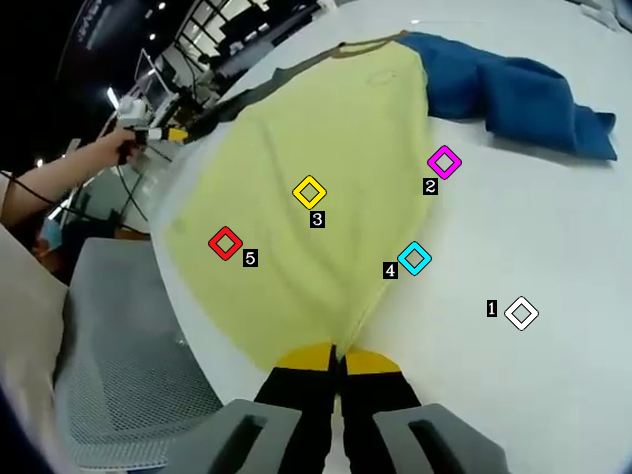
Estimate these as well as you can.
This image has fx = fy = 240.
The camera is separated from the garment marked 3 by 17.4 centimetres.
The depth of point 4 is 12.0 centimetres.
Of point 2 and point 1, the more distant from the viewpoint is point 2.
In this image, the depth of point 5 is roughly 21.6 centimetres.
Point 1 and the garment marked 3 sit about 15.8 centimetres from each other.
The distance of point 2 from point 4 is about 6.9 centimetres.
